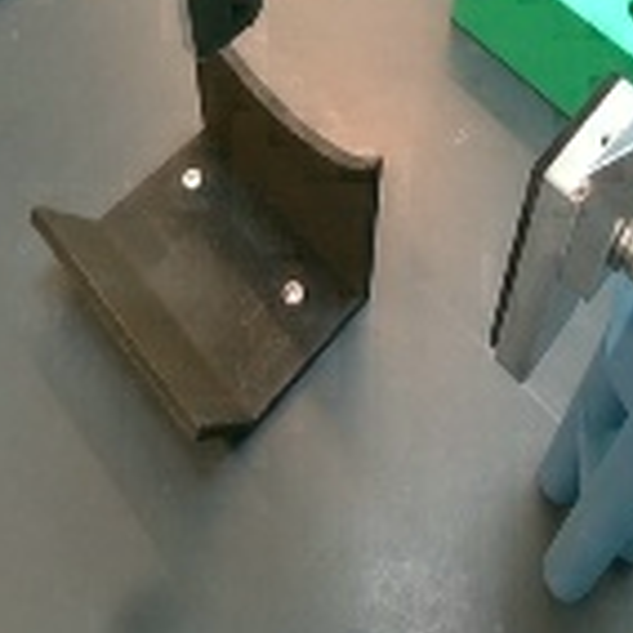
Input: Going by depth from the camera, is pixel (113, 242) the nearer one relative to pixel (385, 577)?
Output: No.
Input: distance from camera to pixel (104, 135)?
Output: 15.3 in.
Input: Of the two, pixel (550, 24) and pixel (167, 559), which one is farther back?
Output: Pixel (550, 24).
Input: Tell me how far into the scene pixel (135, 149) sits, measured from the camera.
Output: 15.1 in.
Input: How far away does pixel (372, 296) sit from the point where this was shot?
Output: 13.6 in.
